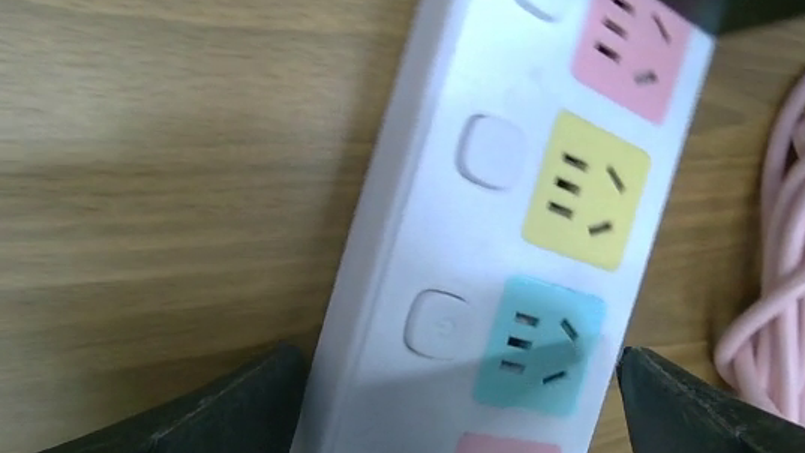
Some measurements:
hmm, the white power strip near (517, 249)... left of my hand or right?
Right, I think.
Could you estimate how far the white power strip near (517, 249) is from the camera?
About 0.143 m.
